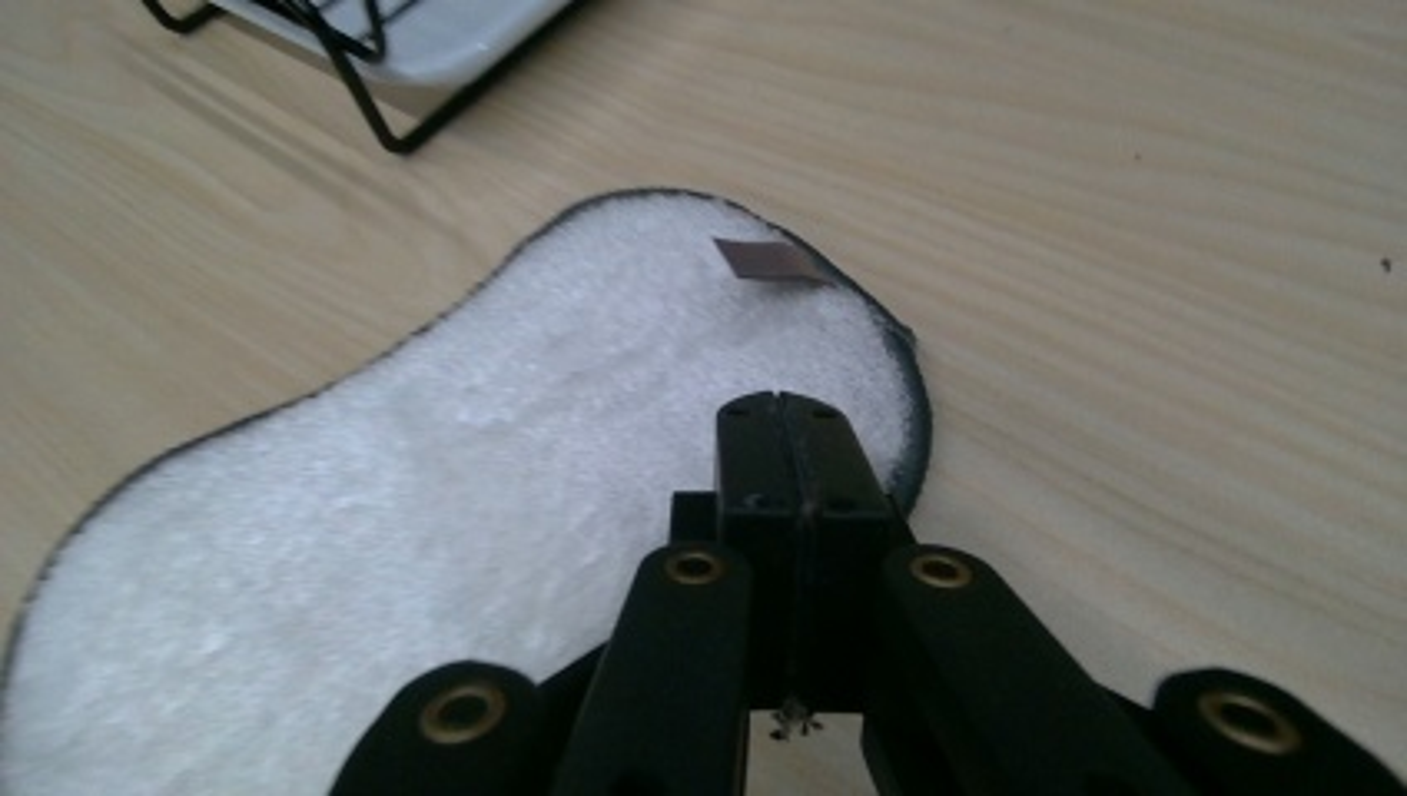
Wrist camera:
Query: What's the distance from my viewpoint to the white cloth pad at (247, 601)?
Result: 136 mm
